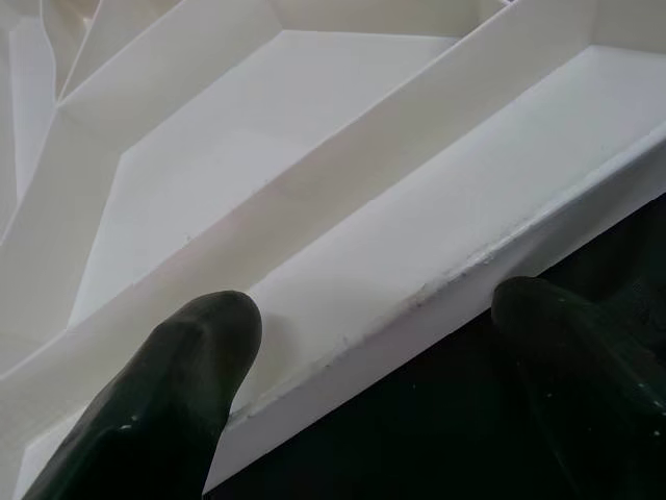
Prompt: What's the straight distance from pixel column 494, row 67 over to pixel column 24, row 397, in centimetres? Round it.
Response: 16 cm

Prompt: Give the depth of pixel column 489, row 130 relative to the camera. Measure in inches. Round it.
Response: 5 in

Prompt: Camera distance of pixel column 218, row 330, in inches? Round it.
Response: 3 in

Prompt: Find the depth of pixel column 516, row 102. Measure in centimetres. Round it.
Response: 12 cm

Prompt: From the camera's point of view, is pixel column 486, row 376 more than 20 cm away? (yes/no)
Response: No

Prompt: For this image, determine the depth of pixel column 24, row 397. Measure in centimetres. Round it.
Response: 12 cm

